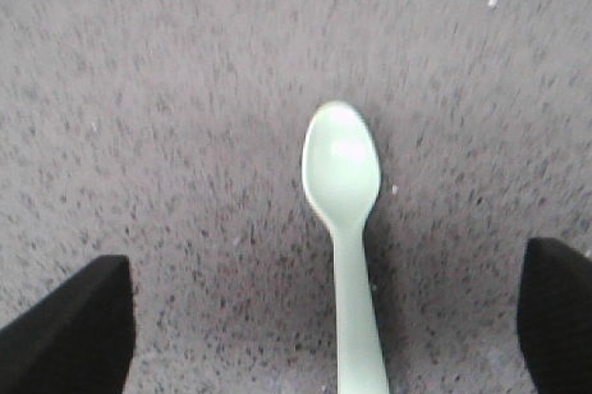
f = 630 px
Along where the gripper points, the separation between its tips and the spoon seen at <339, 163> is 147 mm.
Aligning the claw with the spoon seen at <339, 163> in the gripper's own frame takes 10 mm to the right and 42 mm down.
